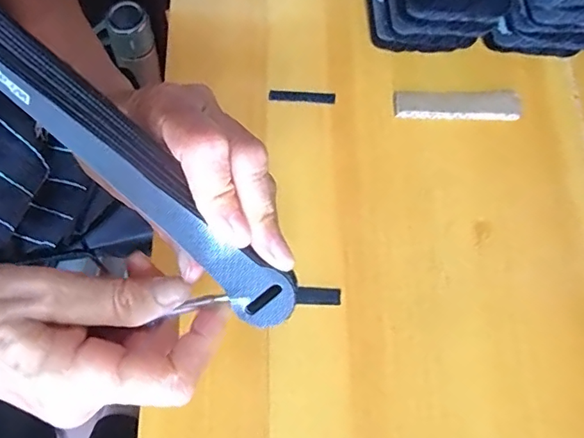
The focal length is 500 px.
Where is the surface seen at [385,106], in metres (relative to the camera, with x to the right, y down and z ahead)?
(0.064, -0.080, 0.376)

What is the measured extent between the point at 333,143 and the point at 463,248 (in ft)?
0.358

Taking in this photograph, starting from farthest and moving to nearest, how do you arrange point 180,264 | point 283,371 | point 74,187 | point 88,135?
point 74,187
point 283,371
point 180,264
point 88,135

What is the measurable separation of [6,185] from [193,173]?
0.601 ft

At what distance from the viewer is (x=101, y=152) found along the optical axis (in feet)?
0.599

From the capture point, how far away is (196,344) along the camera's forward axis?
7.85 inches

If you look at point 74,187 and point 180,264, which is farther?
point 74,187

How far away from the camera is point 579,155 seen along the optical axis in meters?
0.380

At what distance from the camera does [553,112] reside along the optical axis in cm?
39.3

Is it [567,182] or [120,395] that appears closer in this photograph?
[120,395]

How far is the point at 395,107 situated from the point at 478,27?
2.96 inches

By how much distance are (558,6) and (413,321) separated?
0.226 meters

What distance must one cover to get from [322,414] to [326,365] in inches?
1.09

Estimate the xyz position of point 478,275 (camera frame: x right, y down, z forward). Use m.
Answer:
(0.115, 0.036, 0.341)

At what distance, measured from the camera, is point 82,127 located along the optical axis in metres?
0.176

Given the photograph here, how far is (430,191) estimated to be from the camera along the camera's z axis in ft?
1.174

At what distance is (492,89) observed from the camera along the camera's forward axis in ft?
1.276

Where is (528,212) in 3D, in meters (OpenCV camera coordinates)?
(0.151, -0.004, 0.360)

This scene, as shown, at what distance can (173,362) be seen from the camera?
0.625 ft

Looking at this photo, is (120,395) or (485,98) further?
(485,98)

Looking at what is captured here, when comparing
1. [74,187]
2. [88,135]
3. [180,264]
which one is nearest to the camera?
[88,135]

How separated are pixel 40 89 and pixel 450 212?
0.270m

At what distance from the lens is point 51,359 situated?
17.4 centimetres
